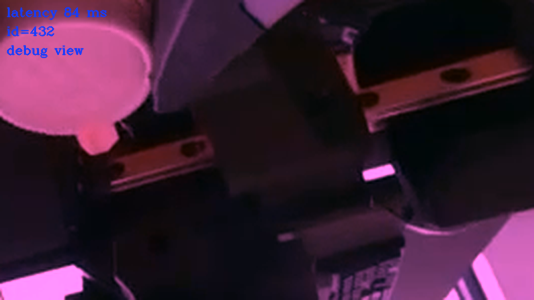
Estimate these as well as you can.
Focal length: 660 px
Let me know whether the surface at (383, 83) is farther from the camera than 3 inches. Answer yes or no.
Yes.
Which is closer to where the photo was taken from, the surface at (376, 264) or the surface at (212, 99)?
The surface at (212, 99).
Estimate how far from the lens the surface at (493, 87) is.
6.1 inches.
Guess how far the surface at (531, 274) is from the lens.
132.0 inches.
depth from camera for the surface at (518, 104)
5.9 inches.
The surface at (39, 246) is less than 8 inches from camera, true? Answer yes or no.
Yes.
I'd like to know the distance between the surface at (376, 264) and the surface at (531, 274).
100.7 inches.
